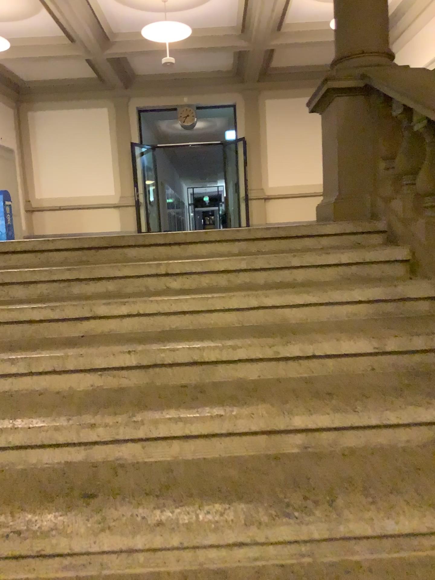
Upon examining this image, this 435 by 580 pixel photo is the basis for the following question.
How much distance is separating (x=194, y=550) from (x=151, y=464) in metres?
0.34

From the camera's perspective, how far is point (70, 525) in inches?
50.4

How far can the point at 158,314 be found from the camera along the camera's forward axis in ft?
7.32

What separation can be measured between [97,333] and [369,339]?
1162 millimetres

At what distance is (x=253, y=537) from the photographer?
49.6 inches

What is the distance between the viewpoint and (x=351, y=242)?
2760 millimetres

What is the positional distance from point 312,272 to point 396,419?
3.50ft

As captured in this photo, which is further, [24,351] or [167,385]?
[24,351]

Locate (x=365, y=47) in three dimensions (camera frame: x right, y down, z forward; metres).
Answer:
(0.97, -1.55, 3.16)

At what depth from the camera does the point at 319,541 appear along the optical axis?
50.4 inches

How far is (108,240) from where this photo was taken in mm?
2928

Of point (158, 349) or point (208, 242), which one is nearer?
point (158, 349)

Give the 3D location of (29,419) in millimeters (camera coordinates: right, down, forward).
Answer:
(-643, 466, 1656)

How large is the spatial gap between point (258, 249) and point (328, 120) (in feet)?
3.65

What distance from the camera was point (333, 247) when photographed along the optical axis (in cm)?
274

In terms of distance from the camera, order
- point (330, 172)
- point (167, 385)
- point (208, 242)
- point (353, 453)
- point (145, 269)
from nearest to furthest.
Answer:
1. point (353, 453)
2. point (167, 385)
3. point (145, 269)
4. point (208, 242)
5. point (330, 172)

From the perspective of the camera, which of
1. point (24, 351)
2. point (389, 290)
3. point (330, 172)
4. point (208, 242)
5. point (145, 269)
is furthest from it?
point (330, 172)

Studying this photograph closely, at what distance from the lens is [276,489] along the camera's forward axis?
1.40 m

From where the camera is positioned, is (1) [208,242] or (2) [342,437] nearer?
(2) [342,437]

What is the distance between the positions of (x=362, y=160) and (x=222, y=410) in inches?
84.9

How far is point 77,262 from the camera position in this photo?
2.72m

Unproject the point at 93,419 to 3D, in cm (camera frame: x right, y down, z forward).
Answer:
(-42, 46, 163)

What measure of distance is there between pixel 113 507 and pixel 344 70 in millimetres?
2803
